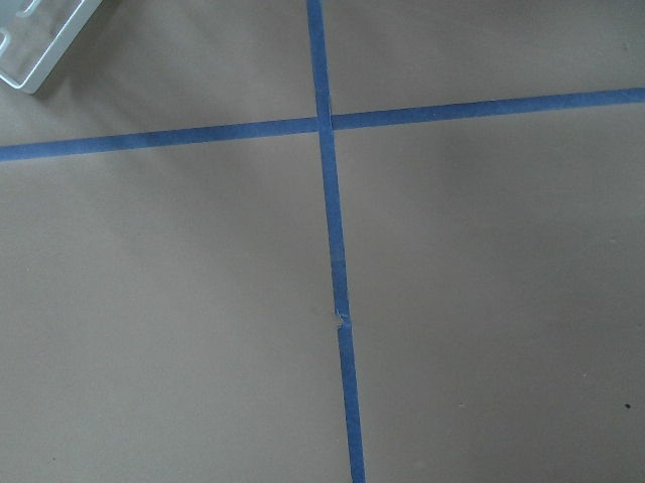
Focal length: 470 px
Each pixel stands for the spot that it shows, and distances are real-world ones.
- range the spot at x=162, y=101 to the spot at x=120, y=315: 148 millimetres.
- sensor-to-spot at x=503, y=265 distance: 320 millimetres.
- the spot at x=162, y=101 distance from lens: 310 millimetres.
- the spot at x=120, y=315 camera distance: 322 millimetres.
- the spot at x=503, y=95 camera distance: 311 millimetres.
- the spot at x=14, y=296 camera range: 320 millimetres.
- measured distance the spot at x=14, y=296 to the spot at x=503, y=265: 335 millimetres.
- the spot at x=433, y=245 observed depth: 319 millimetres.
